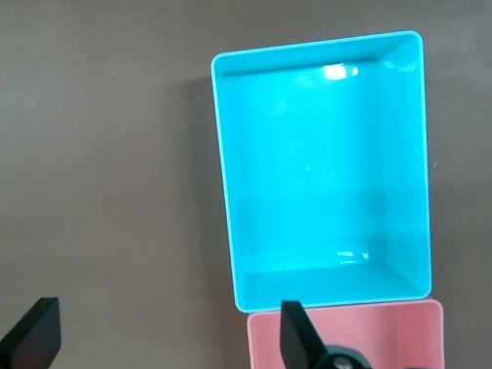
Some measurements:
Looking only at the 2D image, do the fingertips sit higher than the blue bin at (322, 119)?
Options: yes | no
no
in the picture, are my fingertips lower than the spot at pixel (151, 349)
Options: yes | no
no
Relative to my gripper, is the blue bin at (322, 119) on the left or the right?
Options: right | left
right
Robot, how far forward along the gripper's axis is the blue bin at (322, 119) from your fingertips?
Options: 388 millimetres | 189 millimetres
388 millimetres
